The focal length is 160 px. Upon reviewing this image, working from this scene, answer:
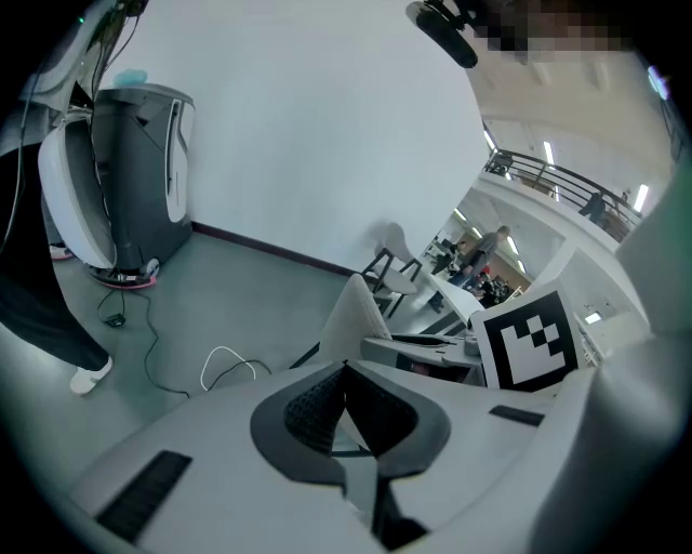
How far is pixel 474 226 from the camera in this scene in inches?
184.95

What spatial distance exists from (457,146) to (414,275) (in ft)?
4.469

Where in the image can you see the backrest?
(353,314)

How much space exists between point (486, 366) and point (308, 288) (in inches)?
55.28

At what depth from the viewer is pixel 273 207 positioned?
4.045 feet

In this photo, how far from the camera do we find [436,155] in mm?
1184

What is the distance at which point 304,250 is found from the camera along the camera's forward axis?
1.564 meters

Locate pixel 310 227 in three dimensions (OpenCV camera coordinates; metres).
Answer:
(-0.315, -0.456, 1.428)

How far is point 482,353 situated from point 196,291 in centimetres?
127.6

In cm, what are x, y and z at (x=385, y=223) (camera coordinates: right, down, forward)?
(39.6, -54.4, 155.6)

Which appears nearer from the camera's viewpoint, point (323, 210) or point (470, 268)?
point (323, 210)

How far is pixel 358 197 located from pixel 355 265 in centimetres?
74.3

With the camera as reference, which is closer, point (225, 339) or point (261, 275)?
point (225, 339)

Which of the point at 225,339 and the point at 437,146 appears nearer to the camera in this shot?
the point at 225,339

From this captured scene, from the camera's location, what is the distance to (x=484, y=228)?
4.415 meters

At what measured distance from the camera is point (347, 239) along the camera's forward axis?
158.8 centimetres

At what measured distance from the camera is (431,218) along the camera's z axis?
5.312ft

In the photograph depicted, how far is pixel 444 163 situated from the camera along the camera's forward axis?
49.04 inches
